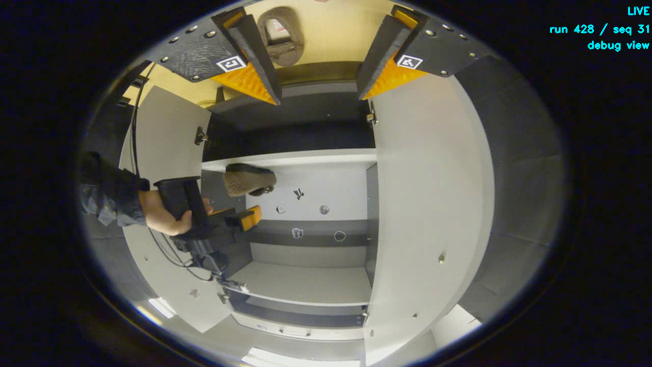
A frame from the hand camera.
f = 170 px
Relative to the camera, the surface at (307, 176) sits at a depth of 73.3 cm.
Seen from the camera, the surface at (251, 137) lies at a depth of 73.9 cm.
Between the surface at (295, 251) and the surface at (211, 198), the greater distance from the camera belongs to the surface at (295, 251).
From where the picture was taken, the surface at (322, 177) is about 72.7 cm away.
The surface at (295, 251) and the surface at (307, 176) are 40.3 cm apart.
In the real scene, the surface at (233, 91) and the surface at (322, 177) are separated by 60.4 cm, point to point.
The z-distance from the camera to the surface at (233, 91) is 51.7 cm.
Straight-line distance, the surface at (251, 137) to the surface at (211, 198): 40.3 cm.
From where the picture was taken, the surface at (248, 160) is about 42.0 cm away.
